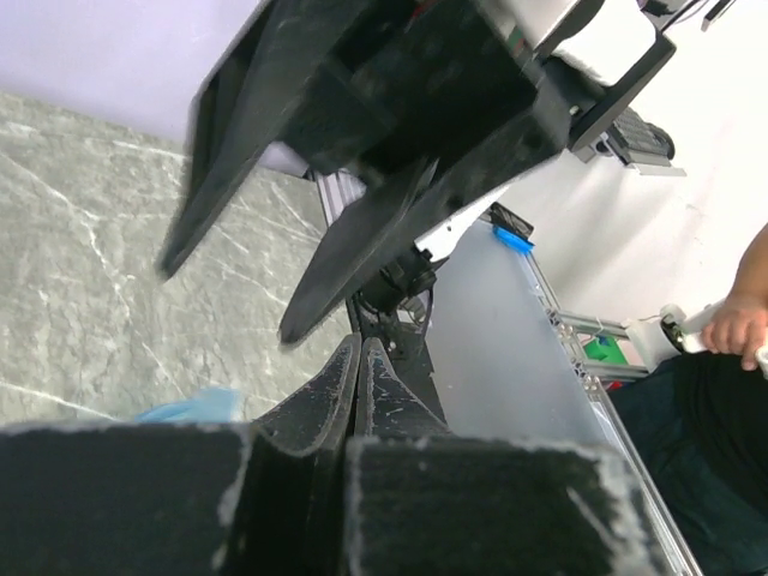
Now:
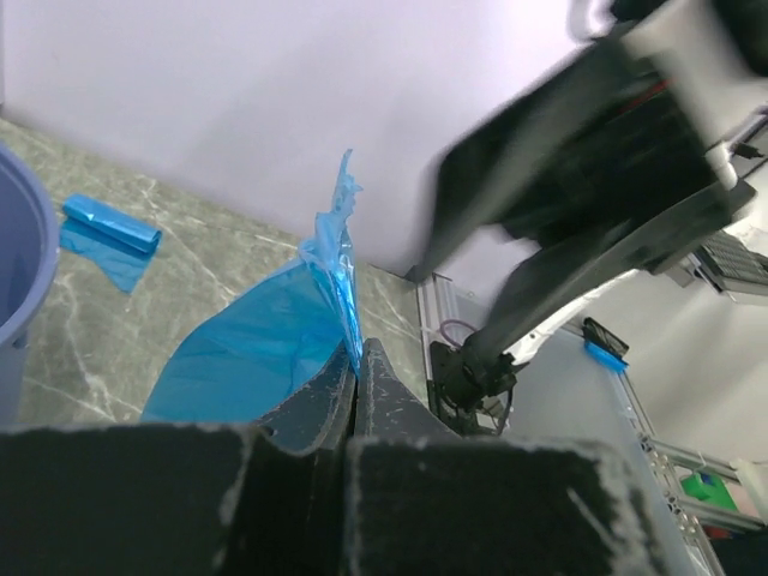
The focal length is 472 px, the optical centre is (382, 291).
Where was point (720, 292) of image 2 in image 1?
[626, 164]
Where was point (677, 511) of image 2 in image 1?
[582, 374]
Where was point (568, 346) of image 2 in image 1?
[478, 233]
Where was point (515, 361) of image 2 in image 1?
[433, 258]
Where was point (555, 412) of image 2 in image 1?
[472, 301]
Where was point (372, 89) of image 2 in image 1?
out of view
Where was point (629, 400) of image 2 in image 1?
[537, 279]
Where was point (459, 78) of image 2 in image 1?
out of view
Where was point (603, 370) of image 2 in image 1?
[511, 253]
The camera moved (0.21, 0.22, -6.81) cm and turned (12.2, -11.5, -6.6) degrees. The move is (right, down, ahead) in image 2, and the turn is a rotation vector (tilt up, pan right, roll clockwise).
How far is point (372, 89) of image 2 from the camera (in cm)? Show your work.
In image 1: out of view, so can't triangulate
Depth by eye ≈ 70.1 cm
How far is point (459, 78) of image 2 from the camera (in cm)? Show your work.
In image 1: out of view, so can't triangulate
Depth by eye ≈ 69.5 cm
